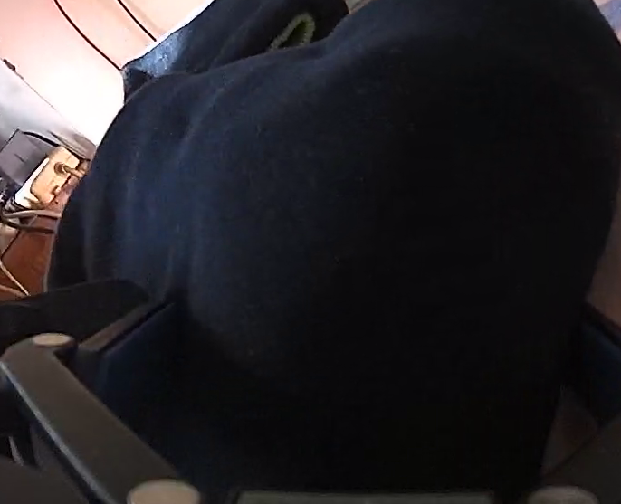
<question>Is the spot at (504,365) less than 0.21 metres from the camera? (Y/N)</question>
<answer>Y.</answer>
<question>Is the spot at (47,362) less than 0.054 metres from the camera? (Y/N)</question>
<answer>N.</answer>
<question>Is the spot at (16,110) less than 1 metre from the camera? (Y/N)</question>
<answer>Y.</answer>
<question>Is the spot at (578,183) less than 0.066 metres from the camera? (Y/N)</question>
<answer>N.</answer>
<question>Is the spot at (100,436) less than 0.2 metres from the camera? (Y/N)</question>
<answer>Y.</answer>
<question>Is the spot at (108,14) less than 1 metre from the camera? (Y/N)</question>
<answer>Y.</answer>
